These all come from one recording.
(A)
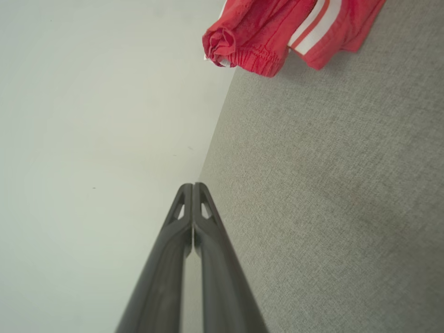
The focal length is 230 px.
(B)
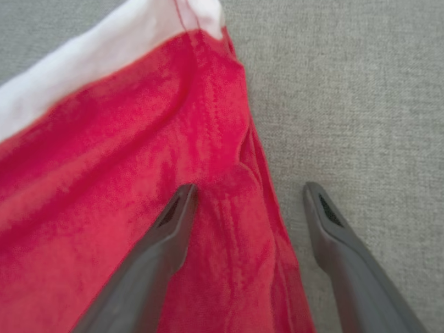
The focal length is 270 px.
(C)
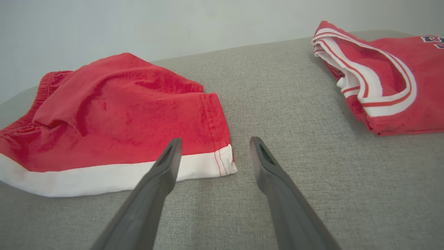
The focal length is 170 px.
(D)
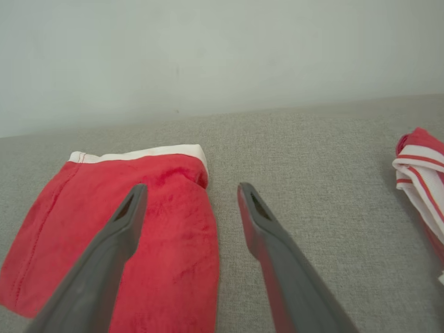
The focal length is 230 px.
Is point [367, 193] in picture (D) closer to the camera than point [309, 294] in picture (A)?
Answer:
no
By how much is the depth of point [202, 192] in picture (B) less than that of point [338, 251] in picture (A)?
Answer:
5.0 cm
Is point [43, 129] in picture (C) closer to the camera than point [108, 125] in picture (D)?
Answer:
yes
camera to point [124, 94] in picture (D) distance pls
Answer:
around 49.6 cm
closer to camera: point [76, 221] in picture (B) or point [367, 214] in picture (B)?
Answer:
point [367, 214] in picture (B)
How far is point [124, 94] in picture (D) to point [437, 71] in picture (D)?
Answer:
around 60.6 cm
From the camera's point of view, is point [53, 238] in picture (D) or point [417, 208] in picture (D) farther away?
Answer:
point [417, 208] in picture (D)
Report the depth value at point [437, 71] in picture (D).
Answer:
around 43.9 cm
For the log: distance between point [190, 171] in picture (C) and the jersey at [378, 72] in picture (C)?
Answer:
around 21.4 cm
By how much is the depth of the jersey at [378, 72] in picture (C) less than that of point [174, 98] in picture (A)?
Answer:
42.2 cm
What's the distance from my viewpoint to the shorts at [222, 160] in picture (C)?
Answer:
around 15.3 cm
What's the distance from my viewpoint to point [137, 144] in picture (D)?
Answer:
around 31.1 cm
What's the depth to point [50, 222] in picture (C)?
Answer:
around 15.9 cm
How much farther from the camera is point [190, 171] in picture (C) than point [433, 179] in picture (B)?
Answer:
7.6 cm
